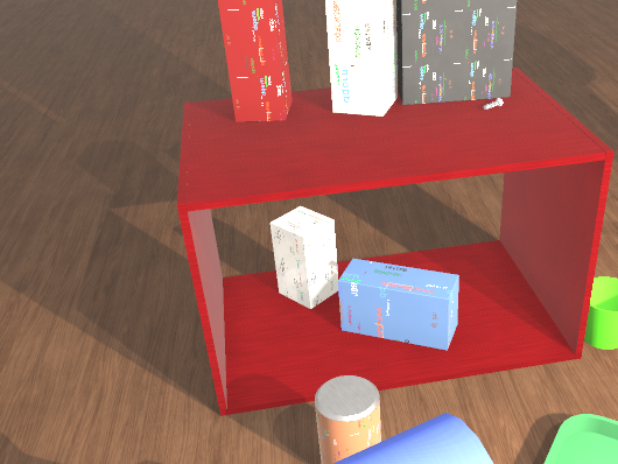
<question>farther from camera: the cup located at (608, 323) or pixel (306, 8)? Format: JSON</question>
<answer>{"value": "pixel (306, 8)"}</answer>
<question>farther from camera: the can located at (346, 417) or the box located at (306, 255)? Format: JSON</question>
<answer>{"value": "box"}</answer>
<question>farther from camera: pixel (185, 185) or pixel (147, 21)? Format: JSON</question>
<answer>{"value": "pixel (147, 21)"}</answer>
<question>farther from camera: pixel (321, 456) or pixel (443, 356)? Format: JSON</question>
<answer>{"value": "pixel (443, 356)"}</answer>
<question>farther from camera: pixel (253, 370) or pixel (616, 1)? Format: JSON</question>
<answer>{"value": "pixel (616, 1)"}</answer>
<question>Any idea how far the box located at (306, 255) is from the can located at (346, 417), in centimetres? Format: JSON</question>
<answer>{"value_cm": 34.0}</answer>
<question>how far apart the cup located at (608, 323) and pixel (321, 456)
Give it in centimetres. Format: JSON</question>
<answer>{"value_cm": 43.8}</answer>
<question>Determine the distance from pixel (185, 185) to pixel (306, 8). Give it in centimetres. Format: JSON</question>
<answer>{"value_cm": 210.5}</answer>
